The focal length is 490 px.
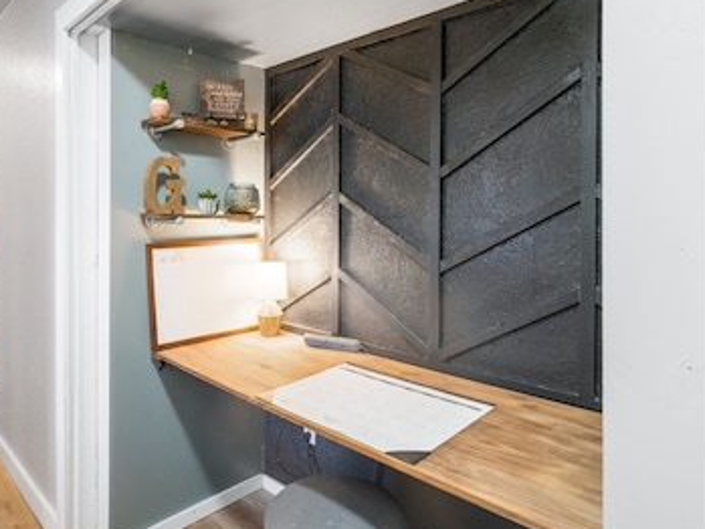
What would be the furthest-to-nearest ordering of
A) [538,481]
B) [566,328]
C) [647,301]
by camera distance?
[566,328], [538,481], [647,301]

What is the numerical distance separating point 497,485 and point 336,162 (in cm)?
141

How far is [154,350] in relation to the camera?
1884mm

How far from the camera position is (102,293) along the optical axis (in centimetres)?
177

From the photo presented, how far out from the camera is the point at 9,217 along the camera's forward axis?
89.7 inches

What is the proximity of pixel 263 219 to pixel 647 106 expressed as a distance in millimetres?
1933

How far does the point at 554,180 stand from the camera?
1.49 m

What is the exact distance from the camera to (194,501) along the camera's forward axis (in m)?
2.10

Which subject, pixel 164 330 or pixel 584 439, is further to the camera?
pixel 164 330

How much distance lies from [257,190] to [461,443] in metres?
1.42

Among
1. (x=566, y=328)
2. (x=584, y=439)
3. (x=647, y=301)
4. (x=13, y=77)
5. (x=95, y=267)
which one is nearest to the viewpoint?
(x=647, y=301)

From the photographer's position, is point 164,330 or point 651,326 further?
point 164,330

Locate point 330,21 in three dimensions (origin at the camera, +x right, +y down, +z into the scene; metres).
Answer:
(-0.10, -0.93, 1.81)

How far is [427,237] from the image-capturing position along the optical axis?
1791mm

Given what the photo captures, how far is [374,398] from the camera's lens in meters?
1.48

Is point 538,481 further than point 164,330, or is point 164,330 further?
point 164,330

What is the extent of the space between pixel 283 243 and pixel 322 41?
3.00 feet

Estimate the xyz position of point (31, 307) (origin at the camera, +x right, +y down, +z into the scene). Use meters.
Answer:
(-1.45, 0.19, 2.06)

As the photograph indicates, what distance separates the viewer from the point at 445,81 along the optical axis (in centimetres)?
171

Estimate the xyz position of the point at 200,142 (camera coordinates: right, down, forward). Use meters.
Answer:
(-0.68, -0.54, 2.06)

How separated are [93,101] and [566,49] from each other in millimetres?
1608

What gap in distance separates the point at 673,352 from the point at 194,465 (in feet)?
6.64

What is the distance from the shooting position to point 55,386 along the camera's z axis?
181 cm
